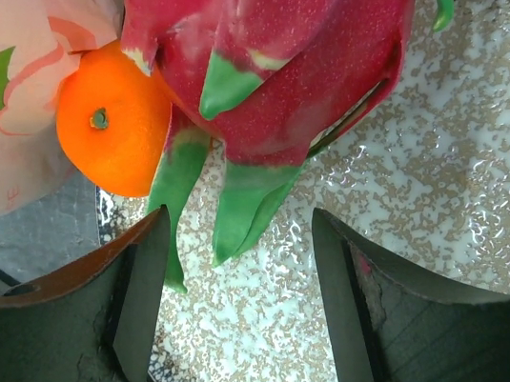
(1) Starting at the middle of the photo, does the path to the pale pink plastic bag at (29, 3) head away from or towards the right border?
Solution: away from
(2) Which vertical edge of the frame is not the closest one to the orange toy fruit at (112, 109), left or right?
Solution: right
